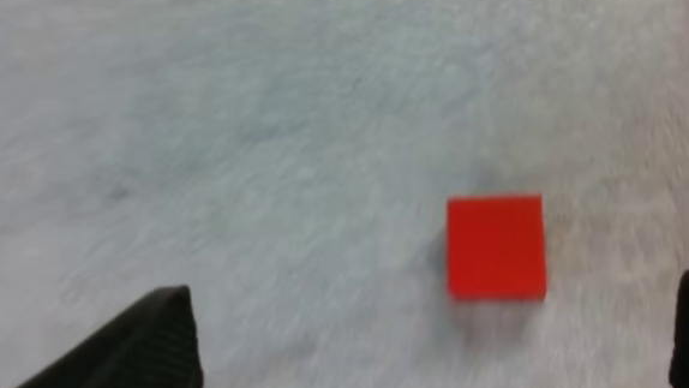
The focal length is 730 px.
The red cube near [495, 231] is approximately 3.7cm in width.
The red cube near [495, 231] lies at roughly 28.8cm from the camera.
